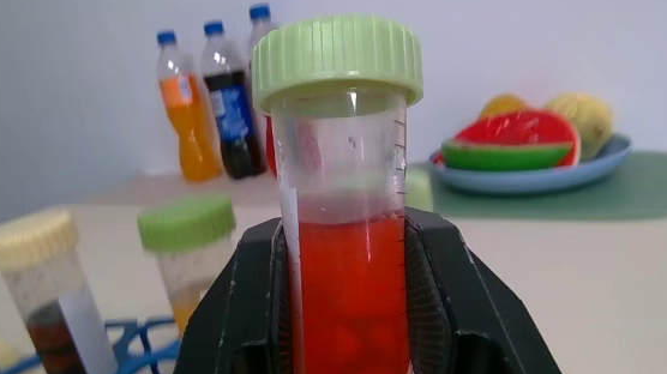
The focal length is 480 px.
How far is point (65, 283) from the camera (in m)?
0.185
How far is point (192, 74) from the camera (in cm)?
77.5
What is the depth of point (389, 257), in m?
0.088
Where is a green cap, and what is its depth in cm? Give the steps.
Position in the image: (200, 219)
Endpoints: (142, 240), (231, 208)
Apparent size = sqrt((231 - 142)^2 + (240 - 208)^2) = 95 px
Actual size ≈ 3.4 cm
Depth = focal length * actual size / apparent size = 480 * 3.4 / 95 = 17.2 cm
